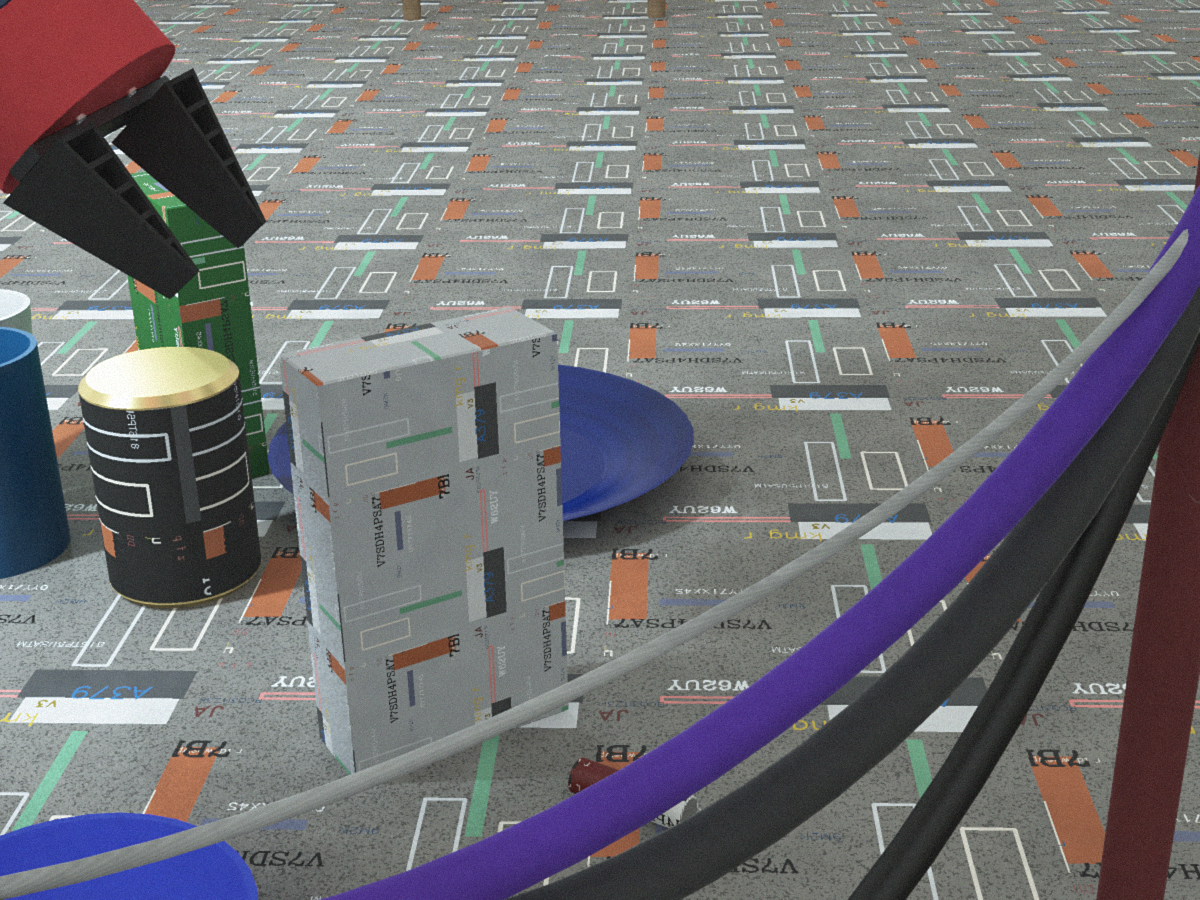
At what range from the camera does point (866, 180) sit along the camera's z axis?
148.6 cm

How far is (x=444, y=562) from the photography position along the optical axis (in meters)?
0.611

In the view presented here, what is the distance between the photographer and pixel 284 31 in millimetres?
2362

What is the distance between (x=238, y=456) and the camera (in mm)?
752

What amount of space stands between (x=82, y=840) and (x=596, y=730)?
210 mm

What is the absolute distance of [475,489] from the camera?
0.607 metres

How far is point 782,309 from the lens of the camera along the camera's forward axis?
1.148 metres

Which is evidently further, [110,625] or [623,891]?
[110,625]

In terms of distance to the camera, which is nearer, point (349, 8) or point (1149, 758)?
point (1149, 758)

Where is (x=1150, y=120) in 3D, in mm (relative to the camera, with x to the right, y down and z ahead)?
(596, -357, 1701)

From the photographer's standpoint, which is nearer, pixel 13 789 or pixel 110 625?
pixel 13 789

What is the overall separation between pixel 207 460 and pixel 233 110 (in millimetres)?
1198

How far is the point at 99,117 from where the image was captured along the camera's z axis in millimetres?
581

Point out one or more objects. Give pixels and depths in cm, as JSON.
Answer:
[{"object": "can", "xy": [171, 475], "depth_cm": 72.7}]

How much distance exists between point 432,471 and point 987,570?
0.307m

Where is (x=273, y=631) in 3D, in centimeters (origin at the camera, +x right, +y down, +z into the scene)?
(-15.3, 8.5, 73.7)

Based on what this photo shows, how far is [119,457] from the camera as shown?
2.378 feet

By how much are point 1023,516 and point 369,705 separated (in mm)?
360
